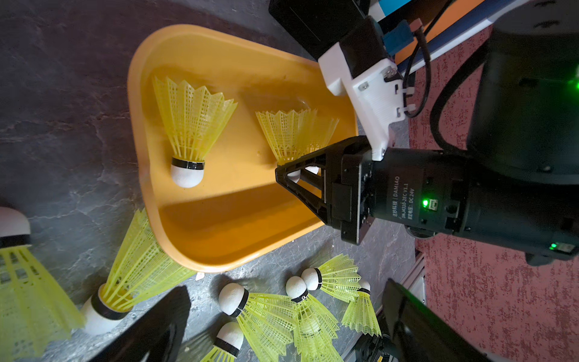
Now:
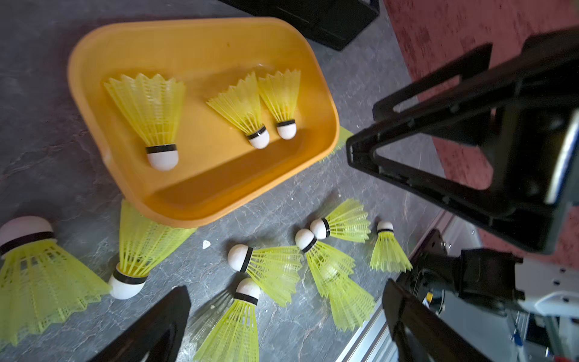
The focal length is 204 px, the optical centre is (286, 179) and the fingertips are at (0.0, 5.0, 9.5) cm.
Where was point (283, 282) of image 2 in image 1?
[274, 341]
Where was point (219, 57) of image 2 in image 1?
[269, 83]
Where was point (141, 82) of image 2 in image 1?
[201, 95]
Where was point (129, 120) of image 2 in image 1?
[165, 123]
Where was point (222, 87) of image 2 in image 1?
[260, 111]
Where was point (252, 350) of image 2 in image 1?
out of view
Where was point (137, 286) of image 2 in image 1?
[114, 322]
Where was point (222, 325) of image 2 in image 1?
out of view
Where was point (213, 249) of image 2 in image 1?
[205, 283]
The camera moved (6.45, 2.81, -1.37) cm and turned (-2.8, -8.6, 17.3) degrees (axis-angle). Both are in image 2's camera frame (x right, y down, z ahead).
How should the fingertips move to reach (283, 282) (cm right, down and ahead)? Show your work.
In image 1: (274, 341)
Lens distortion: small
Corrected for the turn = (274, 341) rotated by (2.8, 8.6, -17.3) degrees = (351, 320)
Shift in x = 351 - 283 = 68 px
Pixels from centre = 351 - 286 = 65 px
Depth = (focal length × move right - pixels from centre × move ahead) / shift = (204 × 6.45 - 65 × (-1.37)) / 68 = (1315.8 - (-89.05)) / 68 = 1404.85 / 68 = 20.7 cm
Right of the camera ≈ -0.4 cm
Down from the camera ≈ 9.8 cm
From the fingertips = (right, down, depth) - fingertips = (-0.4, 9.8, 20.7) - (0.0, 5.0, 9.5) = (-0.4, 4.8, 11.2) cm
Would the fingertips close on that exact spot? no
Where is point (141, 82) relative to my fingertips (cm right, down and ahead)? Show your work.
In image 1: (201, 95)
Lens distortion: small
Corrected for the turn = (201, 95) rotated by (2.8, 8.6, -17.3) degrees = (212, 112)
Shift in x = 212 - 141 = 71 px
Pixels from centre = 212 - 286 = -74 px
Depth = (focal length × move right - pixels from centre × move ahead) / shift = (204 × 6.45 - (-74) × (-1.37)) / 71 = (1315.8 - 101.38) / 71 = 1214.42 / 71 = 17.1 cm
Right of the camera ≈ -12.2 cm
Down from the camera ≈ -7.7 cm
From the fingertips = (right, down, depth) - fingertips = (-12.2, -7.7, 17.1) - (0.0, 5.0, 9.5) = (-12.2, -12.7, 7.6) cm
Would the fingertips close on that exact spot? no
